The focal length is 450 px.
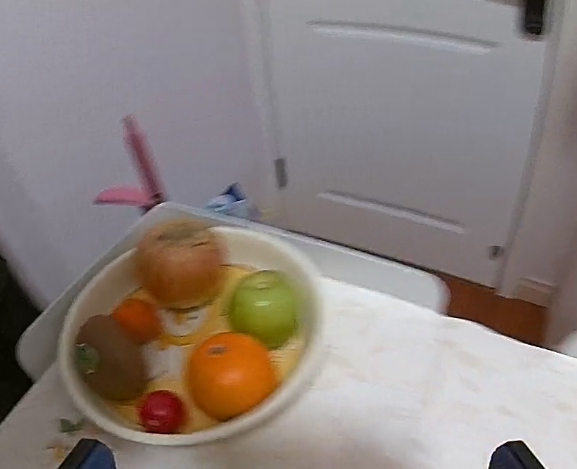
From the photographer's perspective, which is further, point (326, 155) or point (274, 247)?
point (326, 155)

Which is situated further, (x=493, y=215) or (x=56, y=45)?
(x=493, y=215)

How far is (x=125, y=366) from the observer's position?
0.27 metres

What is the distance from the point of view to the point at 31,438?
0.856 feet

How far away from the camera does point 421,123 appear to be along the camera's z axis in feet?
3.71

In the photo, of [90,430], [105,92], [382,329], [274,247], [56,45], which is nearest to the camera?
[90,430]

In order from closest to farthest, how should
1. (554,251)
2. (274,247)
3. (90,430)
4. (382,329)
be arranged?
1. (90,430)
2. (382,329)
3. (274,247)
4. (554,251)

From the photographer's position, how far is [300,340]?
0.31m

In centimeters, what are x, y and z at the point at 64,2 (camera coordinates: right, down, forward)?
(-40.8, -45.4, 67.9)

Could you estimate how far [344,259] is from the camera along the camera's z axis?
1.124 ft

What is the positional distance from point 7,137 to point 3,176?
7.0cm

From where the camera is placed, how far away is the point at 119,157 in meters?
0.92

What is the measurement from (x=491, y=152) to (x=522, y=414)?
0.96 meters

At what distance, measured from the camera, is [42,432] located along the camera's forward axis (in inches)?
10.47

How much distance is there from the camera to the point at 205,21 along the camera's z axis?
1.04m

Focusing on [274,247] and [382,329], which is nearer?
[382,329]

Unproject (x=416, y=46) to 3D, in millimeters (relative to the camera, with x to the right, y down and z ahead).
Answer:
(309, -478, 1012)

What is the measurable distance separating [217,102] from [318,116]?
0.29m

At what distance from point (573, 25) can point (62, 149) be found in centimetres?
109.8

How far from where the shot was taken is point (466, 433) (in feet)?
0.81

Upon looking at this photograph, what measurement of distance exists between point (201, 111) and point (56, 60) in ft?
1.52

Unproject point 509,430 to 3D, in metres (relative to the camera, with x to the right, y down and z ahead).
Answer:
(0.145, 0.122, 0.243)

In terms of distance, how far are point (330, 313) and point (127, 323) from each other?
0.500ft
